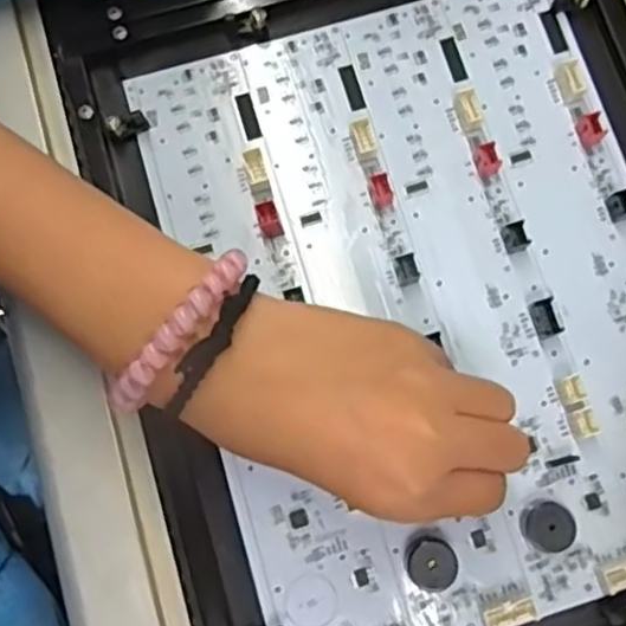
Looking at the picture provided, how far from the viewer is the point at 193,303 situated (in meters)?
0.256

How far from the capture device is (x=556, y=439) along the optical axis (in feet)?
1.125

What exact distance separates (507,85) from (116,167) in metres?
0.196

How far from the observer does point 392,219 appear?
361 mm

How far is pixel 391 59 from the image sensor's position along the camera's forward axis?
0.377 metres

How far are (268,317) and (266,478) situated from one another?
106 millimetres

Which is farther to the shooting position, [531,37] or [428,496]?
[531,37]

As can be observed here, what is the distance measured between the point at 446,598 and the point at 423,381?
0.122m

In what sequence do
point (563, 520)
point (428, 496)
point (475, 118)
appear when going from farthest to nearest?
1. point (475, 118)
2. point (563, 520)
3. point (428, 496)

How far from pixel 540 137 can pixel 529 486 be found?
165 mm

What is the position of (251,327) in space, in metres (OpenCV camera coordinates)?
(-0.020, 0.005, 0.262)

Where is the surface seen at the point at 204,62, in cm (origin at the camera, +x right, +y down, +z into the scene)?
(-5.4, -12.4, 37.8)

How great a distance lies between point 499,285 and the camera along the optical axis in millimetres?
355

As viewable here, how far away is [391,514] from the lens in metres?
0.262

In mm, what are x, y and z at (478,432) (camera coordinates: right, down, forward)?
(60, 43, 279)

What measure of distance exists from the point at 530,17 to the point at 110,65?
21.2 centimetres

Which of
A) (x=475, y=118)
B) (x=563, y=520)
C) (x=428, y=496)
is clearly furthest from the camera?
(x=475, y=118)

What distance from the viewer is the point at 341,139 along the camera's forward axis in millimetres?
369

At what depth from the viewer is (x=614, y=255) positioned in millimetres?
356

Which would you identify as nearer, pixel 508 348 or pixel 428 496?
pixel 428 496

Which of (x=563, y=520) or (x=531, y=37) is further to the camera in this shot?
(x=531, y=37)

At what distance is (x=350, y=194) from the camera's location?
36.4cm

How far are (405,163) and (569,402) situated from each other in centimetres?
13.4
